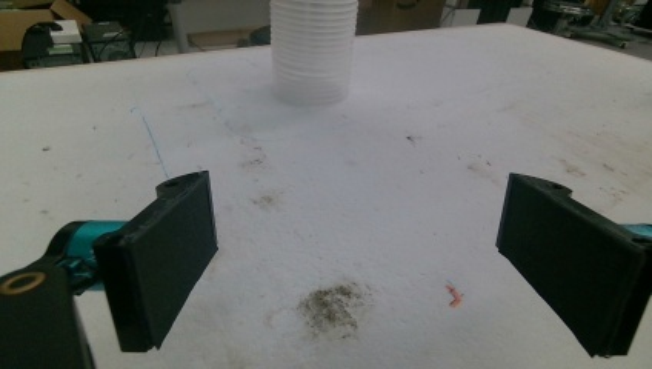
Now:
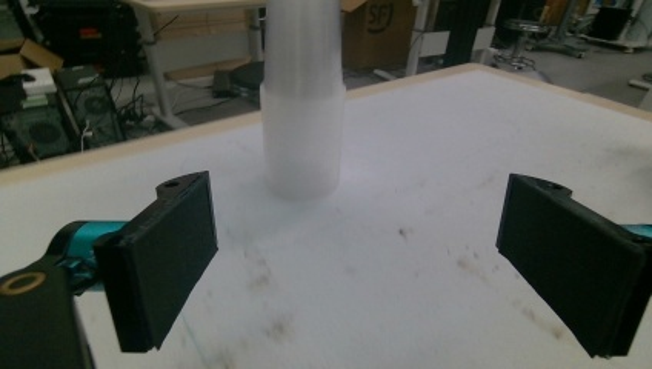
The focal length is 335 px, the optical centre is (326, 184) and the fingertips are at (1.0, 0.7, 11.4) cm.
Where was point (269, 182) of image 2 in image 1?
[275, 90]
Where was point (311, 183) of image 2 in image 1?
[318, 94]
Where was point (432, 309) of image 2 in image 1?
[436, 201]
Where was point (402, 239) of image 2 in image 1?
[409, 143]
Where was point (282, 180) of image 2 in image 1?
[288, 89]
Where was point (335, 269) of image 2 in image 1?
[336, 161]
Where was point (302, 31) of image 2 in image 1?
out of view
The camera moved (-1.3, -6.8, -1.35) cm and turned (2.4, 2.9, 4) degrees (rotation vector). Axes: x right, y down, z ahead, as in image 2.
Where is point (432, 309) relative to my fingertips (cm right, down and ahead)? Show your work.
Same point in image 1: (436, 201)
Lens distortion: small
Without the rotation = (436, 201) rotated by (-2.4, -2.9, -4) degrees = (419, 208)
Disparity in y = 208 - 309 = -101 px
Pixels from centre = 208 - 184 = 24 px
Depth = (focal length * move down - pixels from centre * move ahead) / disparity = (335 * (-6.8) - 24 * (-1.35)) / (-101) = (-2278 - (-32.4)) / (-101) = -2245.6 / (-101) = 22.2 cm
Right of the camera = (x - centre x) * depth / focal length = (432 - 326) * 22.2 / 335 = 7.0 cm
Down from the camera = (y - centre y) * depth / focal length = (309 - 184) * 22.2 / 335 = 8.3 cm
From the fingertips = (right, down, depth) - fingertips = (7.0, 8.3, 22.2) - (1.0, 0.7, 11.4) = (6.0, 7.6, 10.8) cm
Would the fingertips close on that exact spot? no
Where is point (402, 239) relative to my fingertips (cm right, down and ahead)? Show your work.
Same point in image 1: (409, 143)
Lens distortion: small
Without the rotation = (409, 143) rotated by (-2.4, -2.9, -4) degrees = (388, 153)
Disparity in y = 153 - 239 = -86 px
Pixels from centre = 153 - 184 = -31 px
Depth = (focal length * move down - pixels from centre * move ahead) / disparity = (335 * (-6.8) - (-31) * (-1.35)) / (-86) = (-2278 - 41.85) / (-86) = -2319.85 / (-86) = 27.0 cm
Right of the camera = (x - centre x) * depth / focal length = (402 - 326) * 27.0 / 335 = 6.1 cm
Down from the camera = (y - centre y) * depth / focal length = (239 - 184) * 27.0 / 335 = 4.4 cm
From the fingertips = (right, down, depth) - fingertips = (6.1, 4.4, 27.0) - (1.0, 0.7, 11.4) = (5.1, 3.7, 15.6) cm
Would the fingertips close on that exact spot? no
